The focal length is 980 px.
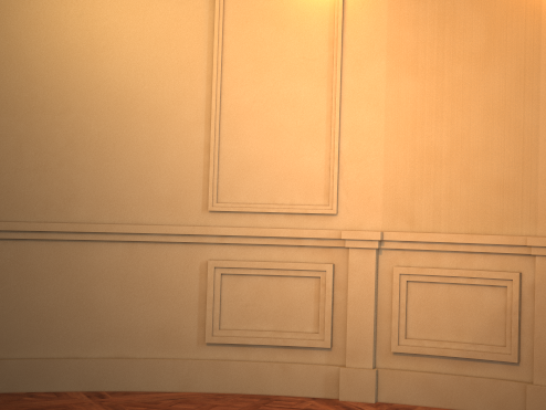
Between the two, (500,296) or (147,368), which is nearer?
(500,296)

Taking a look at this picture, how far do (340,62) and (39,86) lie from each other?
161cm

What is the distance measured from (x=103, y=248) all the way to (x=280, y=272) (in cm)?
96

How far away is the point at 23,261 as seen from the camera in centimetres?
538

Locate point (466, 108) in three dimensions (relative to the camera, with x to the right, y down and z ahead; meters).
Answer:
(0.99, -0.49, 4.95)

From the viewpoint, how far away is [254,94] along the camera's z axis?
5367 millimetres

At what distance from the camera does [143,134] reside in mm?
5430

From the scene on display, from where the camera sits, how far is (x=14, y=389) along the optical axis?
5.34 m

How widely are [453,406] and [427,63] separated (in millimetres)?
1767

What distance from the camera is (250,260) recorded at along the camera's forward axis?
5361 millimetres

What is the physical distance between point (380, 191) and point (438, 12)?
3.24 ft

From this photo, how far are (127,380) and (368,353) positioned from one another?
130 centimetres

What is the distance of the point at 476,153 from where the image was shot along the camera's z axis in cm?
492

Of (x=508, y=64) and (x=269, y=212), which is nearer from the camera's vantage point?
(x=508, y=64)

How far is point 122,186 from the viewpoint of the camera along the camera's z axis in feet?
17.8

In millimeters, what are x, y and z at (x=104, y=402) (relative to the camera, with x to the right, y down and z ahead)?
(-830, 985, 5077)

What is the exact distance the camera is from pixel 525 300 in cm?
476

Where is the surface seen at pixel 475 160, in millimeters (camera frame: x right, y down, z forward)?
(1031, -224, 4915)

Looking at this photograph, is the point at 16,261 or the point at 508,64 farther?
the point at 16,261

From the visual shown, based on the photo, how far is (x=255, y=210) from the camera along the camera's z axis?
210 inches

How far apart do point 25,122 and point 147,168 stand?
67 cm
